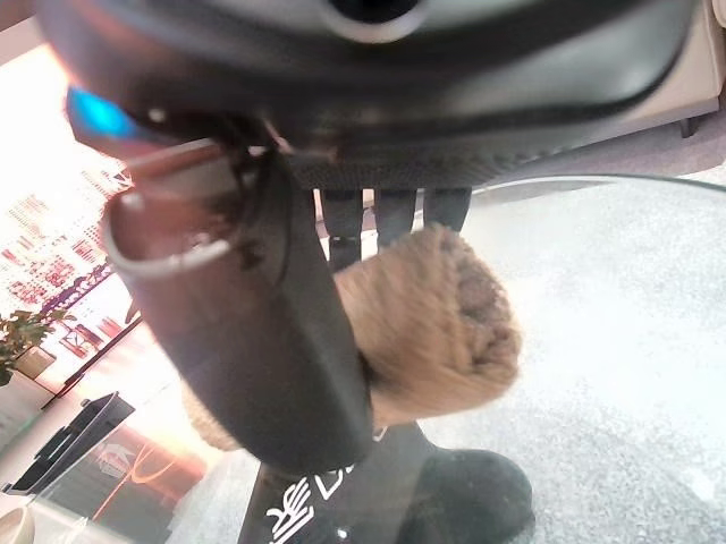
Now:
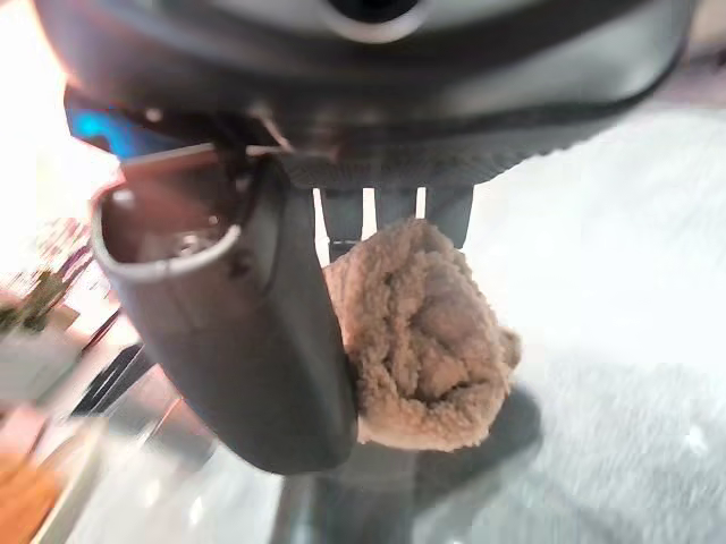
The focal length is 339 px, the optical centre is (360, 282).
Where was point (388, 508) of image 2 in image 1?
out of view
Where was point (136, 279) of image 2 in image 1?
on the gripper
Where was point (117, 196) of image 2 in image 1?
on the gripper
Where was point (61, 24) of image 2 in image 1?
on the gripper
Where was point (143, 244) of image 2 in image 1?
moved
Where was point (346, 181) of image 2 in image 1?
on the gripper
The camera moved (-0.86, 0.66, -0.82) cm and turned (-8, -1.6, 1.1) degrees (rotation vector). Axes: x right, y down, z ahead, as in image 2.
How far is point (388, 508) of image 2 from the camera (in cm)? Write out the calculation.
Match in image 1: out of view, so can't triangulate
Depth ≈ 16.5 cm
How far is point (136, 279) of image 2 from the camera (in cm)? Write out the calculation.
Match in image 1: it moves with the camera, so can't triangulate
Depth ≈ 5.0 cm
